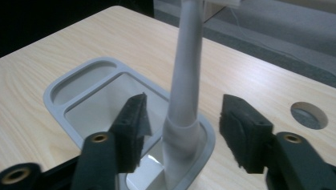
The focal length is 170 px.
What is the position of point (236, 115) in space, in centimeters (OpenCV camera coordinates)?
(3.2, 0.9, 8.2)

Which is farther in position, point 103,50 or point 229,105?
point 103,50

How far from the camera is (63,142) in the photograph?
0.246 meters

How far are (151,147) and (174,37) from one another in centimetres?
32.9

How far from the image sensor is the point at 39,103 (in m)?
0.290

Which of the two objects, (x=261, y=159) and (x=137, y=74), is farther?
(x=137, y=74)

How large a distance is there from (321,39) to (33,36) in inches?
77.57

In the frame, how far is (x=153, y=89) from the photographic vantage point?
0.157 meters

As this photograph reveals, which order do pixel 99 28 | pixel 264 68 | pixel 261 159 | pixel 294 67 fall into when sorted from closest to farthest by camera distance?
pixel 261 159 → pixel 264 68 → pixel 99 28 → pixel 294 67

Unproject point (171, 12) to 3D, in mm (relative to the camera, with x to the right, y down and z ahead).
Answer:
(31, -799, 1681)

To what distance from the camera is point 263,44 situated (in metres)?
1.368

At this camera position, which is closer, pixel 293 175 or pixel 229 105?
pixel 293 175

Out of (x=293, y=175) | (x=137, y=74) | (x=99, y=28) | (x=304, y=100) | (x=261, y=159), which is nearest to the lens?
(x=293, y=175)

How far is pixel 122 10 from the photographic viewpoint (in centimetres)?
49.5

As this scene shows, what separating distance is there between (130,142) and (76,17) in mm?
1126

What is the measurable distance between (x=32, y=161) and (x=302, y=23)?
6.714ft

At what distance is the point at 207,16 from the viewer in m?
1.603

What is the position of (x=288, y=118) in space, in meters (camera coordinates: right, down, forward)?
(0.182, 0.035, 0.261)

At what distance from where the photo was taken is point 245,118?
0.251 feet

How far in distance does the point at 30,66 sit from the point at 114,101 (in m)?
0.270

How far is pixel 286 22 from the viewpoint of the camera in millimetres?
1565

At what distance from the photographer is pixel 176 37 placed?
0.404 m

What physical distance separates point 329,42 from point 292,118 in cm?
160.0
